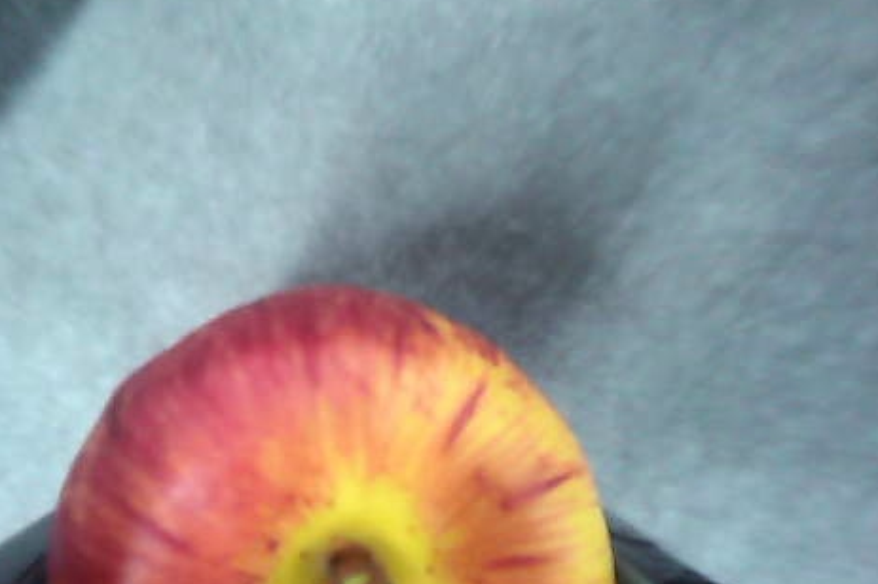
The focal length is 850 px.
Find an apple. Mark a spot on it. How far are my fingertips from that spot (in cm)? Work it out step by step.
Where the fingertips would meet: at (329, 512), depth: about 13.4 cm
Apple: at (329, 526), depth: about 8.7 cm
Forward = object depth - fingertip depth = 8.7 - 13.4 = -4.7 cm
Right of the fingertips: about 0.0 cm
Down from the fingertips: about -0.8 cm
Distance = sqrt(forward^2 + right^2 + down^2) = sqrt((-4.7)^2 + 0.0^2 + (-0.8)^2) = 4.8 cm
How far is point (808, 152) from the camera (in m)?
0.14
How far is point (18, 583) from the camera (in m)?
0.10
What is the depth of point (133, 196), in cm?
15.8
